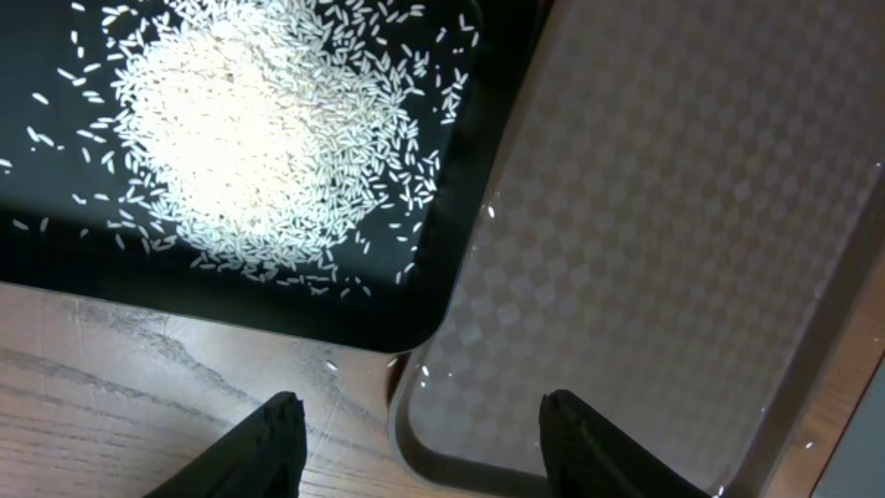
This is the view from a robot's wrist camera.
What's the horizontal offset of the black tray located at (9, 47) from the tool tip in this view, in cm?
16.5 centimetres left

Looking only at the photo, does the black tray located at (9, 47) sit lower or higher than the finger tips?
Higher

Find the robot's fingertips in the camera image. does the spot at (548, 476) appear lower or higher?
Lower

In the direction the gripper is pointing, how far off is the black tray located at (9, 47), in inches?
About 5.3 inches

